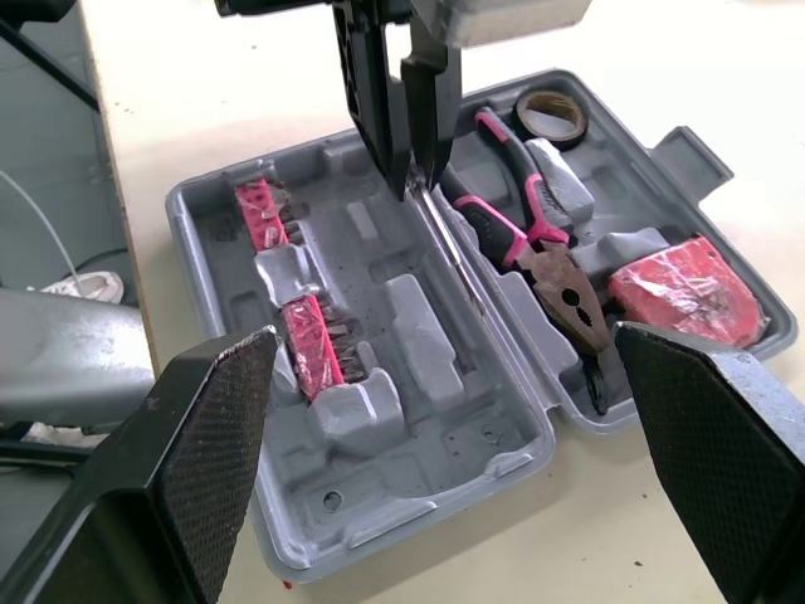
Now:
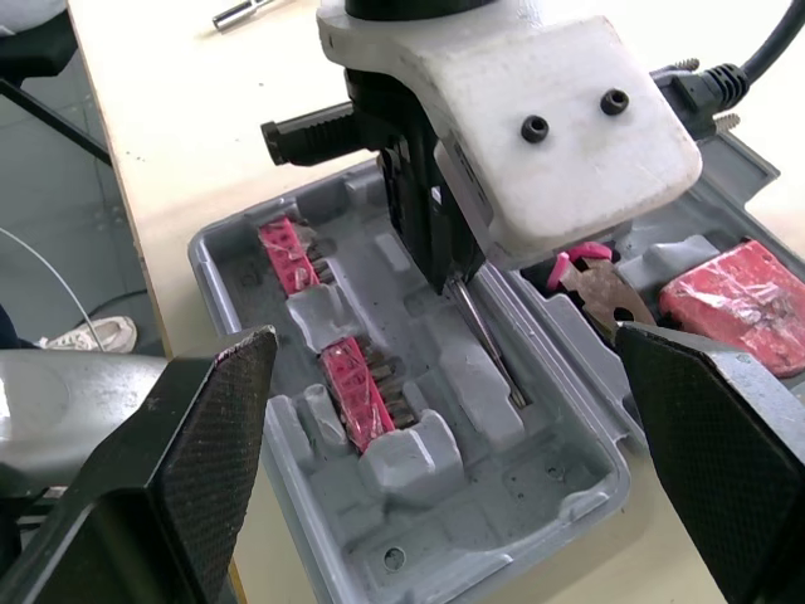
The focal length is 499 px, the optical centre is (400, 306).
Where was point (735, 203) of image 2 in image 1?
[690, 200]
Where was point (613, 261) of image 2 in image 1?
[569, 245]
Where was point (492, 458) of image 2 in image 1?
[433, 417]
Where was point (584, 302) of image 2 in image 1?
[535, 281]
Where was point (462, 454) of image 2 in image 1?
[404, 411]
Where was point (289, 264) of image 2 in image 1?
[261, 223]
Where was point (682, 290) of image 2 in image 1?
[628, 277]
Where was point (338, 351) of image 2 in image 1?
[299, 308]
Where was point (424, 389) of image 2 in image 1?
[377, 350]
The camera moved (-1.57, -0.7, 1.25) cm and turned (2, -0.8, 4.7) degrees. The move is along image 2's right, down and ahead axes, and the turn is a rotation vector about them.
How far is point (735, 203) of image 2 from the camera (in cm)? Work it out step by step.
In image 1: (690, 200)
Lens distortion: small
Corrected for the turn = (690, 200) rotated by (-2, 0.8, -4.7) degrees = (688, 194)
Parallax in x = 688 - 735 = -47 px
Pixels from centre = 688 - 400 = 288 px
Depth = (focal length * move right - pixels from centre * move ahead) / parallax = (499 * (-1.57) - 288 * 1.25) / (-47) = (-783.43 - 360) / (-47) = -1143.43 / (-47) = 24.3 cm
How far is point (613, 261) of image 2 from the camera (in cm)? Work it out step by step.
In image 1: (569, 245)
Lens distortion: small
Corrected for the turn = (569, 245) rotated by (-2, 0.8, -4.7) degrees = (571, 248)
Parallax in x = 571 - 613 = -42 px
Pixels from centre = 571 - 400 = 171 px
Depth = (focal length * move right - pixels from centre * move ahead) / parallax = (499 * (-1.57) - 171 * 1.25) / (-42) = (-783.43 - 213.75) / (-42) = -997.18 / (-42) = 23.7 cm
